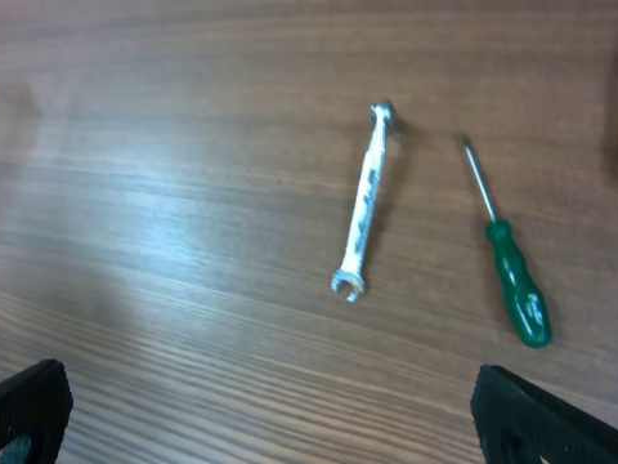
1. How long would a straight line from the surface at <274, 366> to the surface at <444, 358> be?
About 10.6cm
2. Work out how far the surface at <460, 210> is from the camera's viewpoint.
About 27.7cm
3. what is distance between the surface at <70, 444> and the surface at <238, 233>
About 20.1cm
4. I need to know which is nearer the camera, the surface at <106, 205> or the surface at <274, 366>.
The surface at <274, 366>
